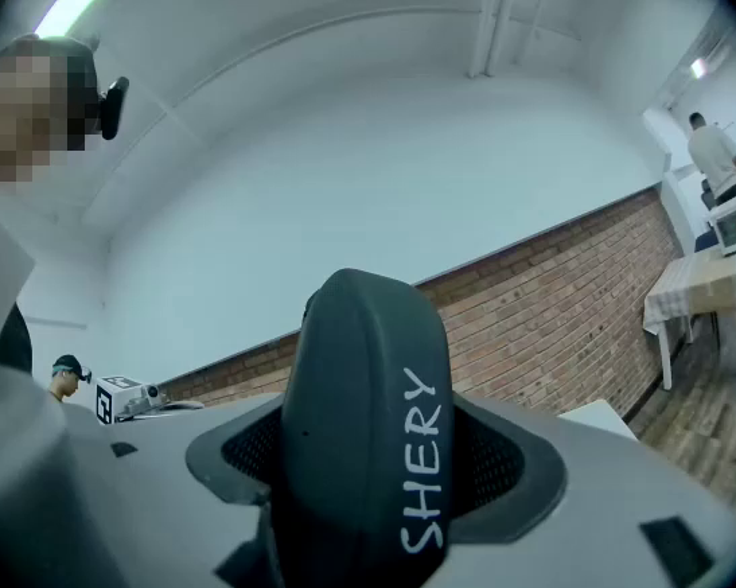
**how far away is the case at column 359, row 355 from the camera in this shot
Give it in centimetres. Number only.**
7.6

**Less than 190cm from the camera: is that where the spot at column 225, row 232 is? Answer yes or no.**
Yes

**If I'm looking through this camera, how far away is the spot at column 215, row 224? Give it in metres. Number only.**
1.035

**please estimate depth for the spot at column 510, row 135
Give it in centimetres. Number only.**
92.0

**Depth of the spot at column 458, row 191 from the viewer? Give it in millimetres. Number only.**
888

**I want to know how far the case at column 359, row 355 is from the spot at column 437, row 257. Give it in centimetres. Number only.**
84.6

